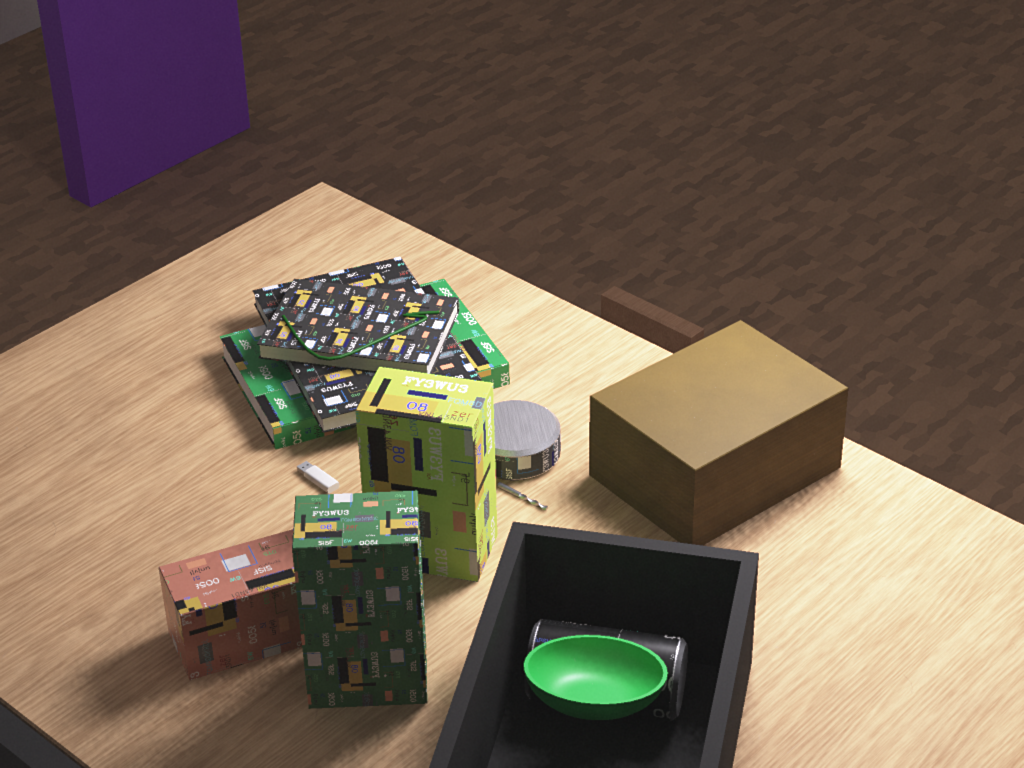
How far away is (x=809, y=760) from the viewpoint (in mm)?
1656

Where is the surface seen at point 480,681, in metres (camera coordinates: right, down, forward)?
(-0.024, 0.223, 1.583)

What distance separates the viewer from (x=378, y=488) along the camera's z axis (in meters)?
1.798

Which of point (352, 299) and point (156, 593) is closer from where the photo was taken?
point (156, 593)

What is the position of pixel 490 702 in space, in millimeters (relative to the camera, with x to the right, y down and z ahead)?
(-17, 246, 1634)

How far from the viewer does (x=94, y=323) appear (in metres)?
2.163

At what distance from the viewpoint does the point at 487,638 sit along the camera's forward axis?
1601 millimetres

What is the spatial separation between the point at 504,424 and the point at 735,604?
15.64 inches

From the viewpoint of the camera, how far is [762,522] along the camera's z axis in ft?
6.199

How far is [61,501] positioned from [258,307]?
311 millimetres

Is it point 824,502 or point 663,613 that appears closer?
point 663,613

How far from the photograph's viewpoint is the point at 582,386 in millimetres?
2060

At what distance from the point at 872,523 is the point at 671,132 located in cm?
239.6

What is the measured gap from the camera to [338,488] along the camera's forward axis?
1940mm

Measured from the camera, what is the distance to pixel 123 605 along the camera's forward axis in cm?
181.6

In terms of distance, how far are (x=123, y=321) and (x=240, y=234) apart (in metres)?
0.193

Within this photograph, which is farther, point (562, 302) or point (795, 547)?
point (562, 302)
